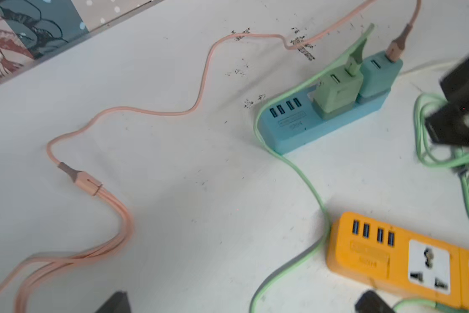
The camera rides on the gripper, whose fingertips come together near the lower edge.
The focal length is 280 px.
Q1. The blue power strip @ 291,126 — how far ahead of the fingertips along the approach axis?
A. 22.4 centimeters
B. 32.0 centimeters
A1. A.

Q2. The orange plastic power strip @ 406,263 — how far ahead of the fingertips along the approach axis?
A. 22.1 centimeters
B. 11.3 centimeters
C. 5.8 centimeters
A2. B.

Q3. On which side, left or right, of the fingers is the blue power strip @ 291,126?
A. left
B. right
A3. B.

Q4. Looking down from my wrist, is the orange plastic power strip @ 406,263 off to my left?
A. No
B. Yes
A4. A.

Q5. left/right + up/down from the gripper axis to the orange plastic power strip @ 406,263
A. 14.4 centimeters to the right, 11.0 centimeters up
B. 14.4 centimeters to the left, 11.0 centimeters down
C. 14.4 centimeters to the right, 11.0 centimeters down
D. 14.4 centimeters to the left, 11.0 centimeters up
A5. C.

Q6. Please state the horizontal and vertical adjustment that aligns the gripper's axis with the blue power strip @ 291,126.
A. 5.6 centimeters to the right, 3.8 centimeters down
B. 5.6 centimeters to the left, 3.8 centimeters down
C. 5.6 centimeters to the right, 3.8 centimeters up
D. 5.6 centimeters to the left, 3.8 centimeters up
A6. A.

